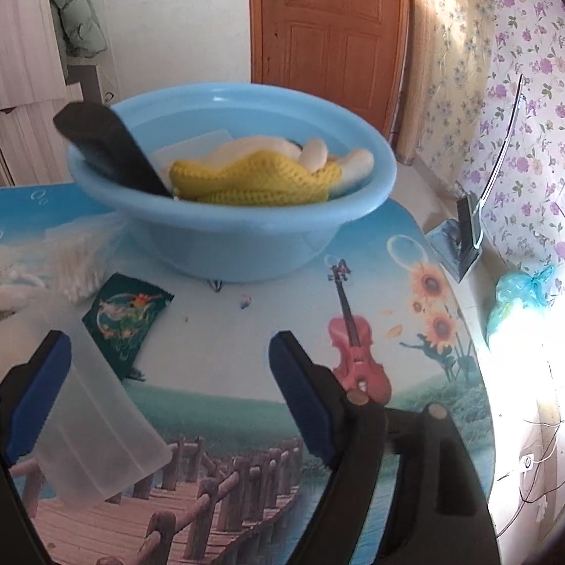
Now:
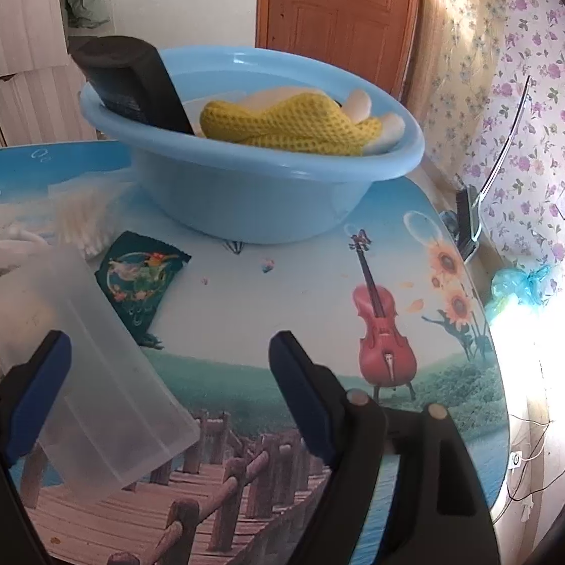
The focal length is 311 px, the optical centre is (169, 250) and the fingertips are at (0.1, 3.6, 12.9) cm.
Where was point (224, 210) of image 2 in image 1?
[202, 255]
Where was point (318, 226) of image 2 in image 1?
[296, 261]
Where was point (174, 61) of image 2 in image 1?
[155, 105]
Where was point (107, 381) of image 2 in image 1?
[91, 411]
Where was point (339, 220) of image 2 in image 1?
[317, 252]
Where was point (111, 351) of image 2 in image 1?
[95, 386]
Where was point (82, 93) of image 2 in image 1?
[69, 149]
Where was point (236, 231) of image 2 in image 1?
[215, 271]
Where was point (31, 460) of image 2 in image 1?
[30, 477]
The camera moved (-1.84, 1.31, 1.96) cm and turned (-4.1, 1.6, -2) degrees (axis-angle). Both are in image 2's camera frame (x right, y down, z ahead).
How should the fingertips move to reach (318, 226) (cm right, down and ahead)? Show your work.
In image 1: (296, 261)
Lens distortion: too large to triangulate
Depth ≈ 19.0 cm
Right of the camera ≈ 10.0 cm
Down from the camera ≈ -1.6 cm
From the fingertips = (right, down, depth) - fingertips = (10.0, -1.6, 19.0) - (0.1, 3.6, 12.9) = (9.9, -5.2, 6.1) cm
Would closing now pinch that exact spot? no
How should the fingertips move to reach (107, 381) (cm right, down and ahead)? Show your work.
In image 1: (91, 411)
Lens distortion: too large to triangulate
Depth ≈ 11.6 cm
Right of the camera ≈ -2.5 cm
Down from the camera ≈ 5.3 cm
From the fingertips = (right, down, depth) - fingertips = (-2.5, 5.3, 11.6) - (0.1, 3.6, 12.9) = (-2.6, 1.7, -1.3) cm
Would closing now pinch that exact spot? maybe
